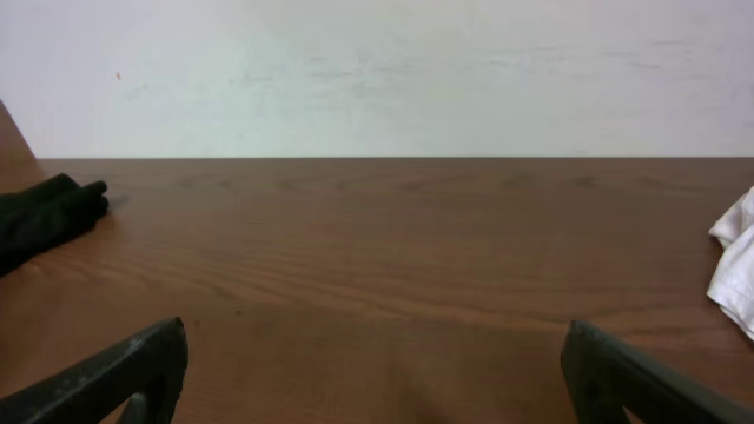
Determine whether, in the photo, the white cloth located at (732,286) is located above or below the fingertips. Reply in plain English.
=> The white cloth located at (732,286) appears above the fingertips in the photo.
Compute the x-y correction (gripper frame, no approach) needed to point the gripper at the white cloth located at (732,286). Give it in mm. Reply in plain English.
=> In the gripper's frame, pointing the fingers straight at the white cloth located at (732,286) calls for a shift of 272 mm to the right and 102 mm down.
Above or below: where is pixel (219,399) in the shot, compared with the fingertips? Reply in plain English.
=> Pixel (219,399) appears below the fingertips in the shot.
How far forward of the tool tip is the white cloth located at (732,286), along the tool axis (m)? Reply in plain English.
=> Measured along the approach axis, the fingertips are short of the white cloth located at (732,286) by 0.17 m.
